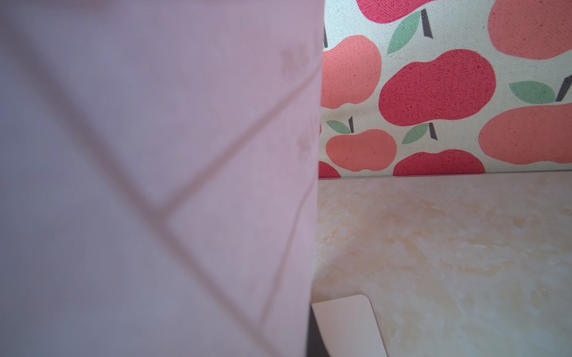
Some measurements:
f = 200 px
| point (350, 38) depth beyond point (307, 282) | 0.21 m |
| point (414, 151) depth beyond point (426, 62) | 0.12 m |
| point (365, 119) depth beyond point (280, 337) | 0.42 m |
| point (427, 86) camera distance | 0.39 m |
